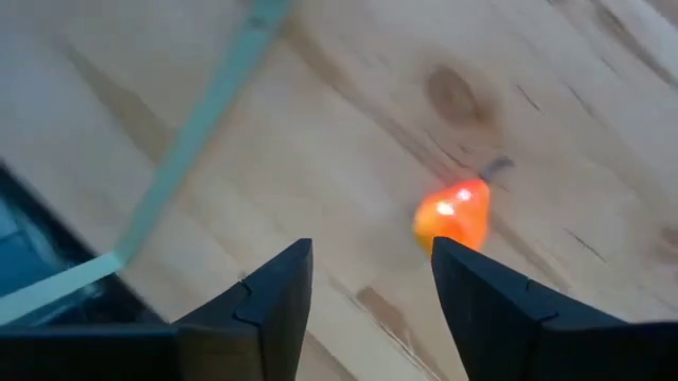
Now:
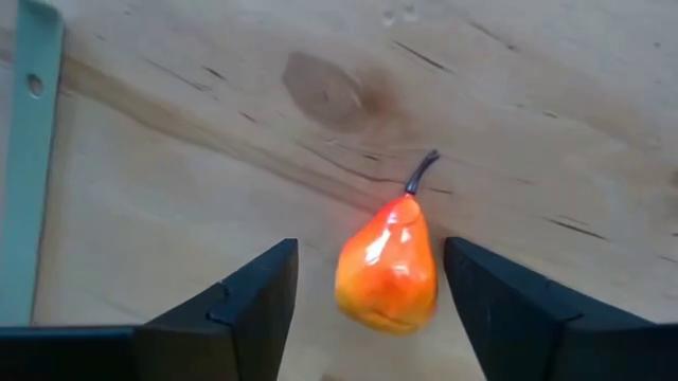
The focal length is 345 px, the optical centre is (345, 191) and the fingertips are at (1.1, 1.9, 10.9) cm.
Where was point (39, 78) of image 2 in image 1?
[265, 21]
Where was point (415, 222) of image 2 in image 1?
[481, 199]
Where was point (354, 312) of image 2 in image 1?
[425, 238]
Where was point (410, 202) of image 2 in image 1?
[481, 186]
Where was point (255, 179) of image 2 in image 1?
[378, 138]
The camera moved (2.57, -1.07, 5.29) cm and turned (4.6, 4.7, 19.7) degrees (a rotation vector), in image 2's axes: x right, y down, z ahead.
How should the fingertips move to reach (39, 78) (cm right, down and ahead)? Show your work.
Match in image 1: (265, 21)
Lens distortion: small
With the camera's turn undone = (265, 21) rotated by (-4.6, -4.7, -19.7) degrees = (190, 90)
Disparity in x = 190 − 39 = 151 px
Pixels from centre = 190 − 345 = -155 px
Depth = (focal length × move right − pixels from centre × move ahead) ÷ disparity = (345 × 2.57 − (-155) × 5.29) ÷ 151 = (886.65 − (-819.95)) ÷ 151 = 1706.6 ÷ 151 = 11.3 cm
Right of the camera ≈ -10.2 cm
Down from the camera ≈ -3.7 cm
From the fingertips = (right, down, depth) − fingertips = (-10.2, -3.7, 11.3) − (1.1, 1.9, 10.9) = (-11.3, -5.6, 0.4) cm
Between the fingers? no
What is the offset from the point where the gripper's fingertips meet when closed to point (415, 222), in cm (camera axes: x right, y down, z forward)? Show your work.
Match in image 1: (481, 199)
Lens distortion: small
With the camera's turn undone = (481, 199) rotated by (-4.6, -4.7, -19.7) degrees = (449, 185)
Disparity in y = 185 − 222 = -37 px
Pixels from centre = 185 − 191 = -6 px
Depth = (focal length × move down − pixels from centre × move ahead) ÷ disparity = (345 × (-1.07) − (-6) × 5.29) ÷ (-37) = (-369.15 − (-31.74)) ÷ (-37) = -337.41 ÷ (-37) = 9.1 cm
Right of the camera = (x − centre x) × depth ÷ focal length = (415 − 345) × 9.1 ÷ 345 = 1.8 cm
Down from the camera = (y − centre y) × depth ÷ focal length = (222 − 191) × 9.1 ÷ 345 = 0.8 cm
From the fingertips = (right, down, depth) − fingertips = (1.8, 0.8, 9.1) − (1.1, 1.9, 10.9) = (0.7, -1.1, -1.8) cm
Between the fingers? maybe
